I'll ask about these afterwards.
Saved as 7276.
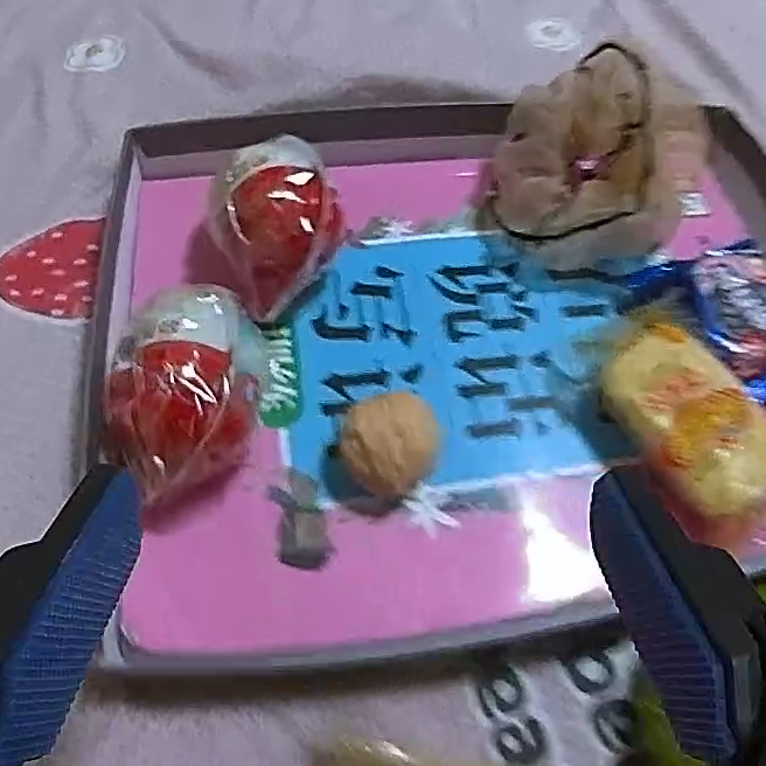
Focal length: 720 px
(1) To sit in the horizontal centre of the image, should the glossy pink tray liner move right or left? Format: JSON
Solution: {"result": "left"}
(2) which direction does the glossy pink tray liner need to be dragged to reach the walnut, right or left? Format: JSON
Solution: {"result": "left"}
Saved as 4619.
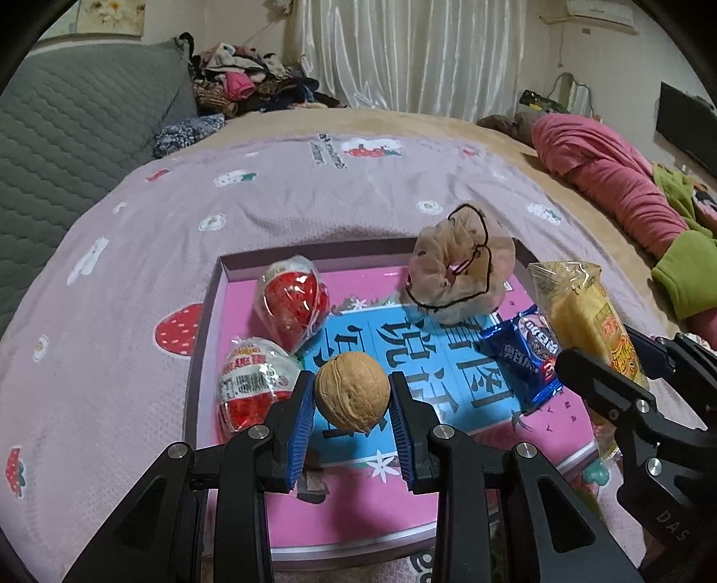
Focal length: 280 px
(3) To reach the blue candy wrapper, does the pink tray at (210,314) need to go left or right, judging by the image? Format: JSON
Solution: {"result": "right"}
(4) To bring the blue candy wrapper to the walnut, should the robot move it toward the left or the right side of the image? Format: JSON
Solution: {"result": "left"}
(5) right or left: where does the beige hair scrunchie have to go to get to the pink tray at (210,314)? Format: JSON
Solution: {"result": "left"}
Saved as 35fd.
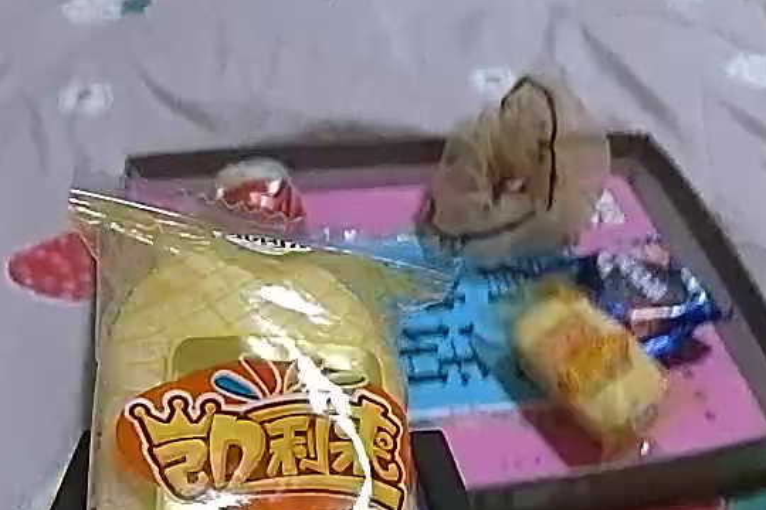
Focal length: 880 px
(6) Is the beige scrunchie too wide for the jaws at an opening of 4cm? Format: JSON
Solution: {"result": true}
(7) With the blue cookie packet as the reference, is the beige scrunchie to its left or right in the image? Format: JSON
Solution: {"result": "left"}
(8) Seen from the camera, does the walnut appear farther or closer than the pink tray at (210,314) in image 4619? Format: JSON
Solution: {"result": "closer"}
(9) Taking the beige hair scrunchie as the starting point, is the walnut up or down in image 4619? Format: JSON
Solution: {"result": "down"}
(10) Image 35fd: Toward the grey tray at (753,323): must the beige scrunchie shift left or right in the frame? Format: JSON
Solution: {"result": "right"}
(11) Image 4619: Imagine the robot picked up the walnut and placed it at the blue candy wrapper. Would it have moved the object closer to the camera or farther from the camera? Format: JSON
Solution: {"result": "farther"}
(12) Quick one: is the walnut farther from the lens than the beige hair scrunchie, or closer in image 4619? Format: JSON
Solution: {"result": "closer"}
